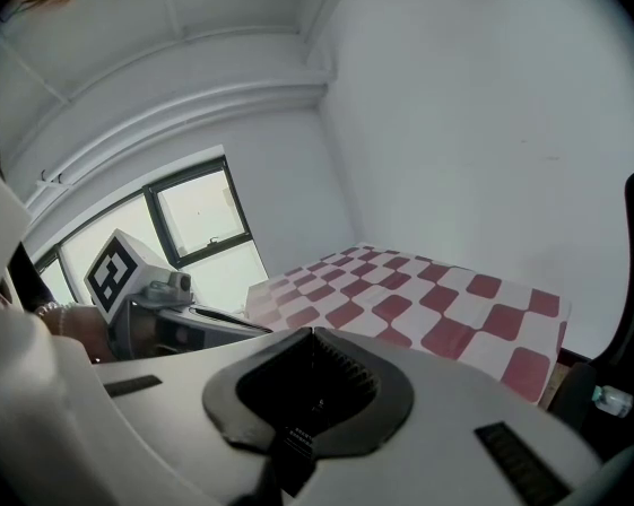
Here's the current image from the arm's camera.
Judging by eye, point 171,121 is 0.85 metres from the camera.
Between point 206,299 and point 399,206, the distance is 2.18 metres.
The estimated depth of point 206,299 from the camera is 1.75 metres.
